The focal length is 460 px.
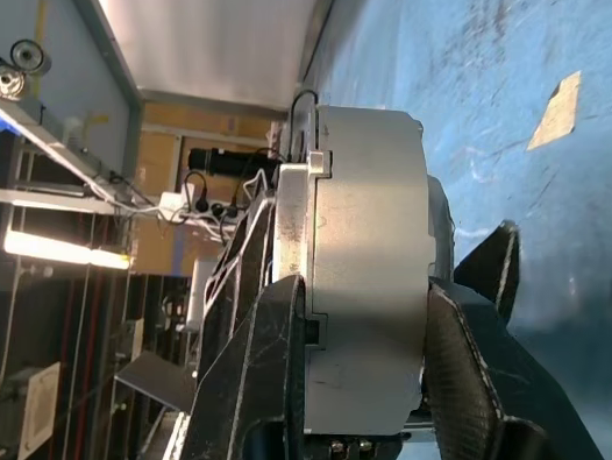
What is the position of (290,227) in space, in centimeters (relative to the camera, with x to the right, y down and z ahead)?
(-0.3, 0.0, 10.5)

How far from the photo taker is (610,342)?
144mm

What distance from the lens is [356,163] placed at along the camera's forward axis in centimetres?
10.0

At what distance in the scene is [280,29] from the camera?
1.007 metres

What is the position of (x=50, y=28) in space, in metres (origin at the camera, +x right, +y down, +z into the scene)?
(-0.459, -0.363, 0.833)

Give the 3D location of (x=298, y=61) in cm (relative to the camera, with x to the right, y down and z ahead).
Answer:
(-1.7, -40.7, 112.5)

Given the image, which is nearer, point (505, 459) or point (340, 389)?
point (505, 459)

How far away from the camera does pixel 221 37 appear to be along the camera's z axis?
1.053 metres

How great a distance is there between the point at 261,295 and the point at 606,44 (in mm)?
158

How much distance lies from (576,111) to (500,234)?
2.87 inches

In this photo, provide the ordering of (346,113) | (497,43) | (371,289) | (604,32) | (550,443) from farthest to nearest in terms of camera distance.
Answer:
(497,43)
(604,32)
(346,113)
(371,289)
(550,443)

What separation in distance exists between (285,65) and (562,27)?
1.030 metres

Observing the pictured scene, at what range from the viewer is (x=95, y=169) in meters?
1.067

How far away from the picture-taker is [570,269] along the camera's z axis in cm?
16.5

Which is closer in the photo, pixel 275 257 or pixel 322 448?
pixel 275 257

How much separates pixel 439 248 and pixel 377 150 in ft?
0.084

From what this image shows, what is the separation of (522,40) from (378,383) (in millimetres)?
190

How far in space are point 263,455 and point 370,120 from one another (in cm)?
7.7

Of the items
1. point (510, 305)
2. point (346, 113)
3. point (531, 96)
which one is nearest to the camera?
point (346, 113)

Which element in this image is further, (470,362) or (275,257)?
(275,257)

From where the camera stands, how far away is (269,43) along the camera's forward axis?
1060 mm

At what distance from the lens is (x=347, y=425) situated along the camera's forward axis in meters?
0.102

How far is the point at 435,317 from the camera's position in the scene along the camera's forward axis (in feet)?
0.280
